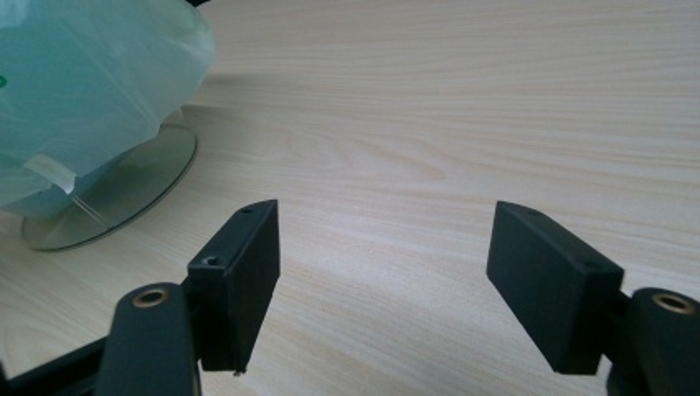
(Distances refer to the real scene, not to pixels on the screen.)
Measured point to point, pixel (37, 348) and pixel (309, 365) are 152 millimeters apart.
In this image, the depth of pixel (309, 365) is roughly 140 millimeters.
Measured from the camera, the farther of pixel (510, 278) and pixel (694, 149) is pixel (694, 149).
